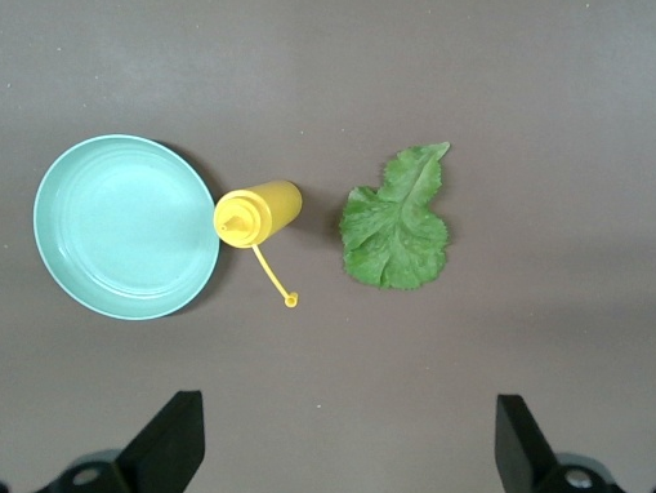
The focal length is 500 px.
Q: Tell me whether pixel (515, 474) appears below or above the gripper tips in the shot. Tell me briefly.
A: In the shot, pixel (515, 474) is below the gripper tips.
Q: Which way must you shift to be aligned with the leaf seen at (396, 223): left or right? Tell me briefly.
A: Should be right.
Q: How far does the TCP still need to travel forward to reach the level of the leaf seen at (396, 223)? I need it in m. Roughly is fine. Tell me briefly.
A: Around 0.37 meters forward.
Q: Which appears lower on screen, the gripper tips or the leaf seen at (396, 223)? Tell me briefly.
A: The gripper tips are lower in the photo.
